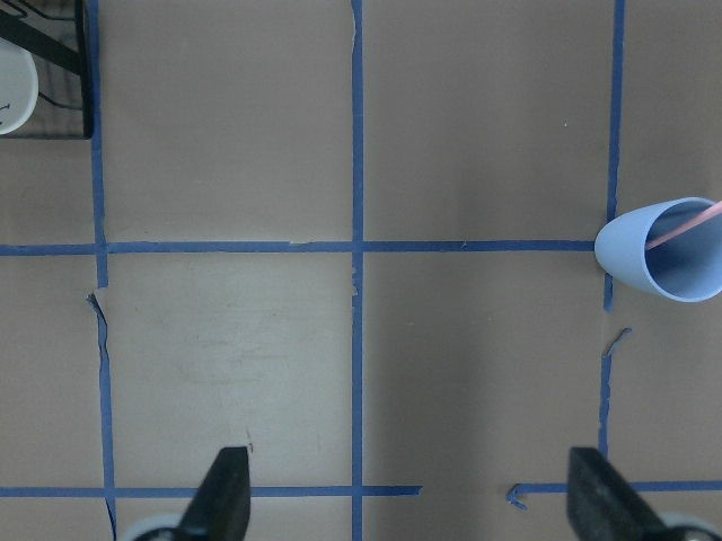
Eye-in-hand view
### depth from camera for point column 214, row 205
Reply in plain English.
The depth is 48.9 cm.

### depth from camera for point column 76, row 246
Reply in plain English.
The depth is 49.1 cm.

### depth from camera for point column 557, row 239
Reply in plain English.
The depth is 49.7 cm.

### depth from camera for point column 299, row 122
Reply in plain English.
The depth is 48.3 cm.

